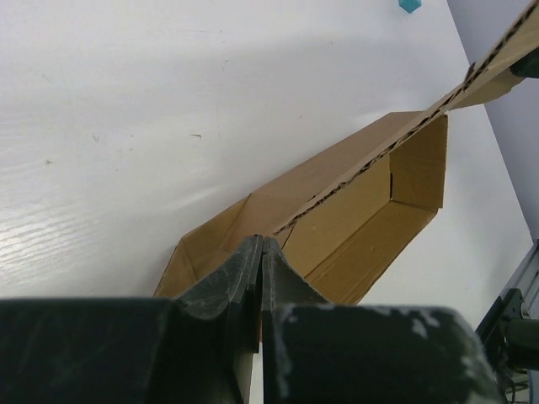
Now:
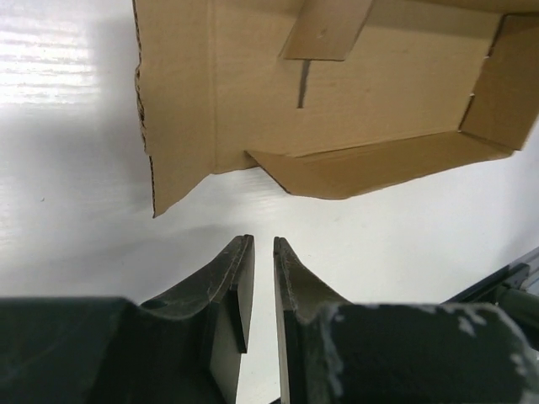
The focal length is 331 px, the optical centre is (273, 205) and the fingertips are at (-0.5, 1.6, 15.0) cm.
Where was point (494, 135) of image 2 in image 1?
[418, 200]
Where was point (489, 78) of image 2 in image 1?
[396, 158]
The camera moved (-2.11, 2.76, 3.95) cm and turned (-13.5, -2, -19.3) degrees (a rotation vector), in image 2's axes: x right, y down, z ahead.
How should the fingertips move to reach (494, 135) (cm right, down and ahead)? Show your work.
Match in image 1: (418, 200)
Lens distortion: small
Corrected for the turn = (418, 200) rotated by (13.5, 2, 19.3) degrees = (440, 174)
Shift in x = 440 - 494 = -54 px
Pixels from centre = 440 - 273 = 167 px
Depth = (focal length · move right - pixels from centre · move ahead) / shift = (331 · (-2.11) - 167 · 3.95) / (-54) = (-698.41 - 659.65) / (-54) = -1358.06 / (-54) = 25.1 cm
Right of the camera ≈ 17.0 cm
Down from the camera ≈ -5.4 cm
From the fingertips = (right, down, depth) - fingertips = (17.0, -5.4, 25.1) - (-0.5, 1.6, 15.0) = (17.5, -7.0, 10.1) cm
If I closed now, would that point be between the fingertips? no
